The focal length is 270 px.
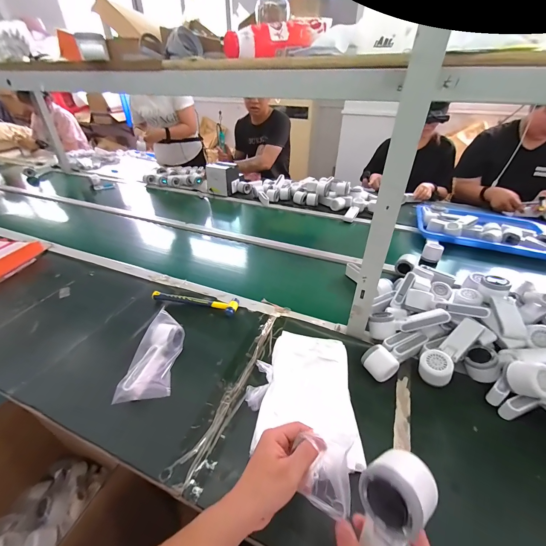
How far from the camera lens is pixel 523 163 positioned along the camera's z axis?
1454 millimetres

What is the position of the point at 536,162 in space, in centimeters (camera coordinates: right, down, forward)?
(137.9, -57.7, 141.3)

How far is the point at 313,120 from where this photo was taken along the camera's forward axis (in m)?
2.489

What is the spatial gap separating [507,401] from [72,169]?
7.583ft

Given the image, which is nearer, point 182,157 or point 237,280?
point 237,280

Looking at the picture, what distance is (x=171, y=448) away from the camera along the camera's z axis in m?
0.462

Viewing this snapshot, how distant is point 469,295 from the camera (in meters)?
0.653

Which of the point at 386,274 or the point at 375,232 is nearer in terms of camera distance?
the point at 375,232

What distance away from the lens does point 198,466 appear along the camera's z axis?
1.446 feet

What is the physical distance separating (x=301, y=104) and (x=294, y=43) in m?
2.176

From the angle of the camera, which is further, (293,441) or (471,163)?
(471,163)

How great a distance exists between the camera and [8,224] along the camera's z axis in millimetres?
1324

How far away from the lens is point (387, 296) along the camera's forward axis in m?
0.722

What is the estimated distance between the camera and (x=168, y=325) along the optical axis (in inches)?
24.02

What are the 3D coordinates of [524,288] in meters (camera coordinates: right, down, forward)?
(0.600, 0.036, 0.643)

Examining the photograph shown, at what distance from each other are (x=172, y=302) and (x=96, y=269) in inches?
13.59

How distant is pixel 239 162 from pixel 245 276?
0.664 m

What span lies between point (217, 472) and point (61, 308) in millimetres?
628

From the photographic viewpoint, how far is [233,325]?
695 millimetres

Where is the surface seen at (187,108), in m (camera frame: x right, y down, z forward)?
(-0.538, -1.031, 1.696)

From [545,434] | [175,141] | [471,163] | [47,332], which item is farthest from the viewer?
[175,141]

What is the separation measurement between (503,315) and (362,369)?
1.100ft

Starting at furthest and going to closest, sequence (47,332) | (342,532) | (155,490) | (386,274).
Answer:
(386,274) → (47,332) → (155,490) → (342,532)
